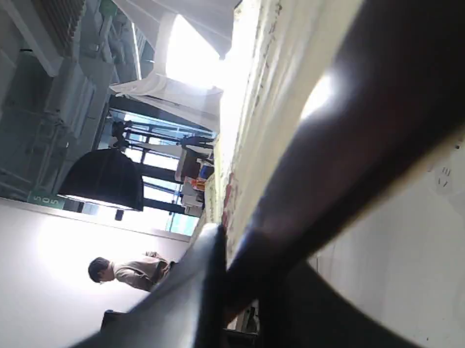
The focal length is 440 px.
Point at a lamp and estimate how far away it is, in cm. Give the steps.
Pixel: (102, 182)
Edges: (69, 169), (143, 184)
Size in pixels = sqrt((143 - 69)^2 + (184 - 169)^2) = 76 px
Actual size: about 63.0 cm
Distance from the camera = focal length * actual size / size in pixels = 440 * 63.0 / 76 = 364.7 cm
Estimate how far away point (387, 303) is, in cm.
64.6
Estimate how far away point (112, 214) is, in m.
4.206
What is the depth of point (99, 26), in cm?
530.1
